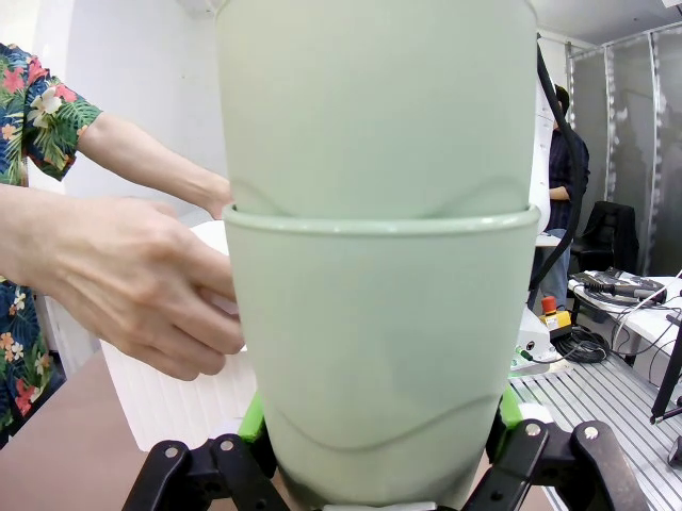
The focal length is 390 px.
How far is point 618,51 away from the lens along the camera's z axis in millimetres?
2529

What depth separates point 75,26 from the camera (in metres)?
1.348

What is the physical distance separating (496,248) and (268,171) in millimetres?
45

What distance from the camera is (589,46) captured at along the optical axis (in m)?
2.975

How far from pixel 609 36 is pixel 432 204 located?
13.842ft

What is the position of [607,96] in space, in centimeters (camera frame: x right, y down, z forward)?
(248.9, -157.4, 279.0)

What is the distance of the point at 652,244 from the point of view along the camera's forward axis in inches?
93.14

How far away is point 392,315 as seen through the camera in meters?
0.069

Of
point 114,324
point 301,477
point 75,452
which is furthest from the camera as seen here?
point 75,452

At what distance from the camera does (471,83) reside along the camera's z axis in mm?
59

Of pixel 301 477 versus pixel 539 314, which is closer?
pixel 301 477

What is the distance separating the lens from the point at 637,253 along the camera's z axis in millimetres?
2156

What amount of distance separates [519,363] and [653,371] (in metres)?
0.340

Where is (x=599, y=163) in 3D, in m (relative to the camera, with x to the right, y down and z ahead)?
(2.421, -0.947, 3.014)

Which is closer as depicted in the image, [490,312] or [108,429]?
[490,312]

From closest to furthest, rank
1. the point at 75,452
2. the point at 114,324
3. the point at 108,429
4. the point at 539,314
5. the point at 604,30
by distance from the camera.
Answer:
1. the point at 114,324
2. the point at 75,452
3. the point at 108,429
4. the point at 539,314
5. the point at 604,30

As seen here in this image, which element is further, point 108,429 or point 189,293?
point 108,429

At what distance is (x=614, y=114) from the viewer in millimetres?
2743

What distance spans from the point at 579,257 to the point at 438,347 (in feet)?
9.721

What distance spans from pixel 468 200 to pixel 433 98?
1.9cm

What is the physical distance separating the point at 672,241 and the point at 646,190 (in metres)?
0.511

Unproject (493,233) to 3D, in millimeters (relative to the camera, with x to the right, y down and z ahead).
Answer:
(27, -5, 66)

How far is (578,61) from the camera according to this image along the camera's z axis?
124.55 inches
